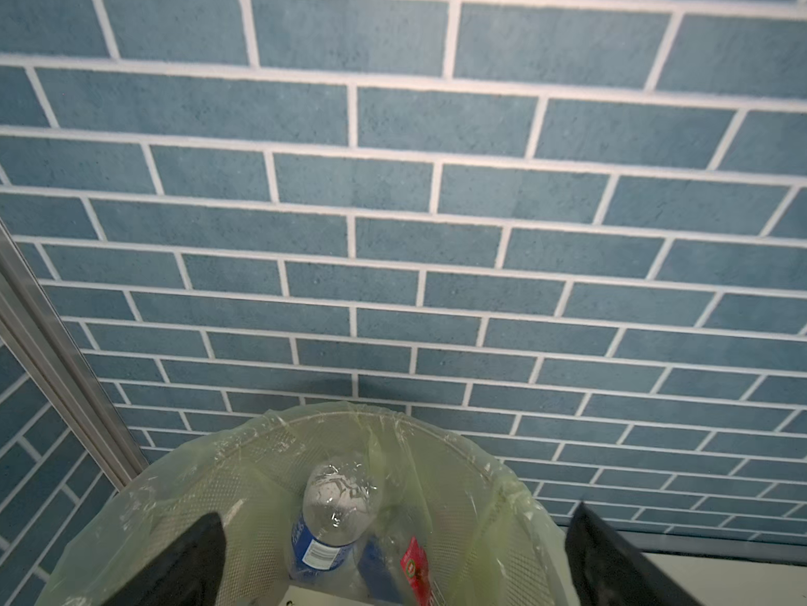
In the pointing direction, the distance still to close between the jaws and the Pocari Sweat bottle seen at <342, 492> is 0.154 metres.
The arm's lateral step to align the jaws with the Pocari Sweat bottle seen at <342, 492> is 0.042 metres to the left.
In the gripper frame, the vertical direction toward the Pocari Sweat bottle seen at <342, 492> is down.
